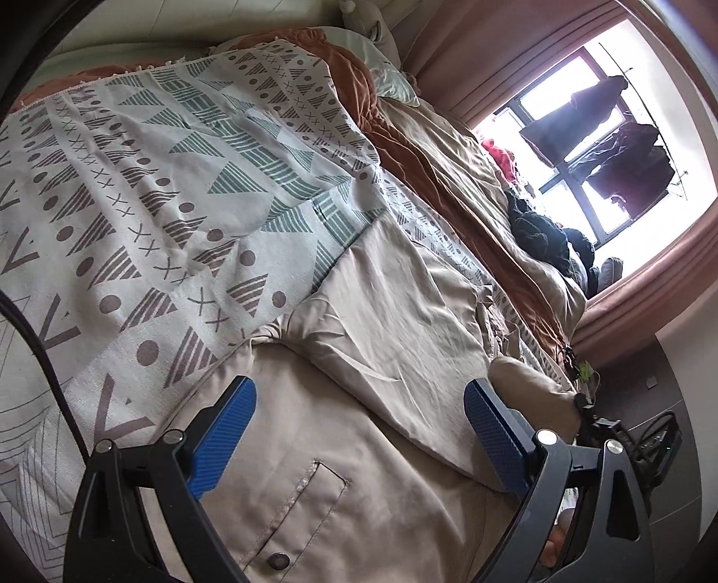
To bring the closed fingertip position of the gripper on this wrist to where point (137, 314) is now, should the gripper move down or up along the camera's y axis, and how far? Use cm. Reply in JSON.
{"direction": "up", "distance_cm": 2.9}

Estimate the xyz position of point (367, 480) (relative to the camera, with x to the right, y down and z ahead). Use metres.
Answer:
(0.008, 0.129, 0.172)

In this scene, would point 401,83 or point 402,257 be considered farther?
point 401,83

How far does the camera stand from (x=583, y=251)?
1.310 m

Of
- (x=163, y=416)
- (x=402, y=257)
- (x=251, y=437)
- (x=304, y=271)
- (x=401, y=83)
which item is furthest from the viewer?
(x=401, y=83)

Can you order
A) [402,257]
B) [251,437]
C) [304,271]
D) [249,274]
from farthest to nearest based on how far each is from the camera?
[402,257] > [304,271] > [249,274] > [251,437]

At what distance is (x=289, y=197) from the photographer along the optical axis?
295 mm

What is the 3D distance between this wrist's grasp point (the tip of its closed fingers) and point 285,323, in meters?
0.089

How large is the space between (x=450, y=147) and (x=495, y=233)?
411 millimetres

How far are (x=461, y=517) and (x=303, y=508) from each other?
182 millimetres

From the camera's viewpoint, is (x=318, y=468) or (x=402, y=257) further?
(x=402, y=257)

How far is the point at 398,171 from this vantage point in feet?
1.878

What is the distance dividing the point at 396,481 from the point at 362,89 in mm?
719

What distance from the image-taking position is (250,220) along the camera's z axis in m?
0.239

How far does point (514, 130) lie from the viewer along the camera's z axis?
1.490m

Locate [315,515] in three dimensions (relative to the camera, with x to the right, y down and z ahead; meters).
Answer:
(-0.026, 0.134, 0.136)

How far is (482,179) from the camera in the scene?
0.981 m

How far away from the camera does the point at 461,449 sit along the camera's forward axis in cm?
26.4

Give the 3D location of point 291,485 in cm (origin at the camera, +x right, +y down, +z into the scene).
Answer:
(-4.0, 11.3, 14.1)

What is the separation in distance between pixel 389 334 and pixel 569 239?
183.4cm

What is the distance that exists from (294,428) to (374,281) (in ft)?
0.627

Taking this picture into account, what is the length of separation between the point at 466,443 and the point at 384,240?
278 mm

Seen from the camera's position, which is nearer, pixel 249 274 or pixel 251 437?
pixel 251 437

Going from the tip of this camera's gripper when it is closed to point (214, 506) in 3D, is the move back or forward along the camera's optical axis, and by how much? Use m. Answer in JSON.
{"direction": "back", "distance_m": 0.025}

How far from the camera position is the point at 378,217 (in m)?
0.375

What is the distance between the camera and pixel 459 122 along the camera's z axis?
0.966 meters

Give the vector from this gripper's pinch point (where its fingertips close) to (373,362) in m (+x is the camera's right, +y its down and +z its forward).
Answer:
(0.016, 0.020, 0.121)
